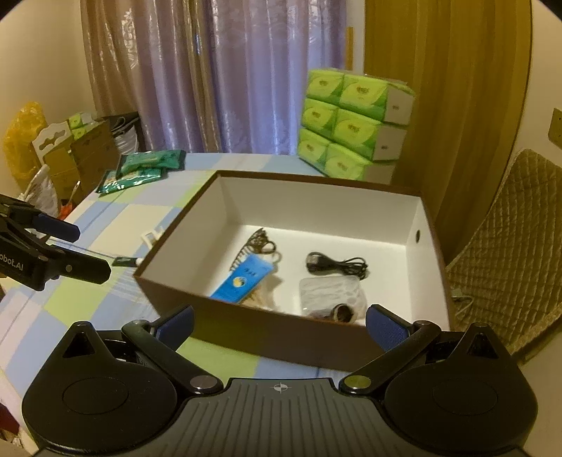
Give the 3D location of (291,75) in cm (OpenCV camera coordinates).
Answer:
(6.4, -93.0, 124.0)

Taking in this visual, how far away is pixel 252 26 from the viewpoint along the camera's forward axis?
1.076m

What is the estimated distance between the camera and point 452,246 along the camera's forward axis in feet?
2.671

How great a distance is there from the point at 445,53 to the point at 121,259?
0.876m

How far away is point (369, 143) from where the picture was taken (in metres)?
0.469

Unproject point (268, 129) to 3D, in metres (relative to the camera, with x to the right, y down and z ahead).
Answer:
(-0.069, -0.703, 1.507)

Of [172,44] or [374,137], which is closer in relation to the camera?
[374,137]

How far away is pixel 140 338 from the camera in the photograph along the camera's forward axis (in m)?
0.074

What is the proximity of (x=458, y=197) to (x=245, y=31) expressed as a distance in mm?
1362

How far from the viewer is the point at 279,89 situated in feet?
4.304

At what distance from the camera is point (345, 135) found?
521 mm

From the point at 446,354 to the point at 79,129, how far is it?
1.816m

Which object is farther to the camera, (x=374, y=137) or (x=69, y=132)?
(x=69, y=132)

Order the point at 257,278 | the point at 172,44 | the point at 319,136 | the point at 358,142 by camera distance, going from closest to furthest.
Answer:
the point at 257,278 → the point at 358,142 → the point at 319,136 → the point at 172,44

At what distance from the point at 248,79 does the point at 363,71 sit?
3.409 ft

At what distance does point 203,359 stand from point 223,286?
105 millimetres

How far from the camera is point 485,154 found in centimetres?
56.9

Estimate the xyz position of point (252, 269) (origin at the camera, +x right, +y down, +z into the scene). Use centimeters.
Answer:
(-3.9, 3.7, 37.7)

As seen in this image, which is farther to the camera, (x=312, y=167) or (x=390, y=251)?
(x=312, y=167)

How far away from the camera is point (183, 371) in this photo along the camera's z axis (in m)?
0.061

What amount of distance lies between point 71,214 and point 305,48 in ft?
4.295

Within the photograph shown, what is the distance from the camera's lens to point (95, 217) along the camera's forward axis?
22.07 inches

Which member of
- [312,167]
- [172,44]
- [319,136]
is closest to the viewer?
[319,136]
